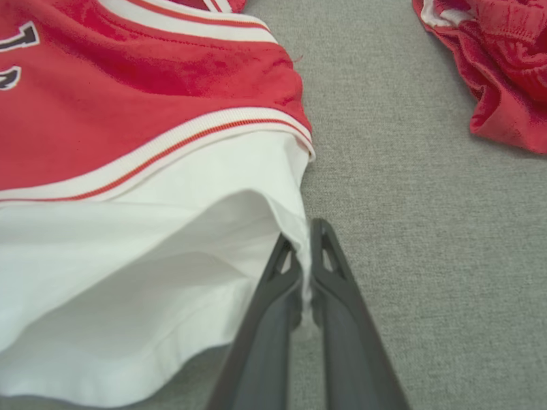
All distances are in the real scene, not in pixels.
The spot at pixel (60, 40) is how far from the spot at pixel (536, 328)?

Looks like 269 mm.

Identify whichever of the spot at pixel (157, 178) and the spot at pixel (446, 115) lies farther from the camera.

The spot at pixel (446, 115) is the more distant one.

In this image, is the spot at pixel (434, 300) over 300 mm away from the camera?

no

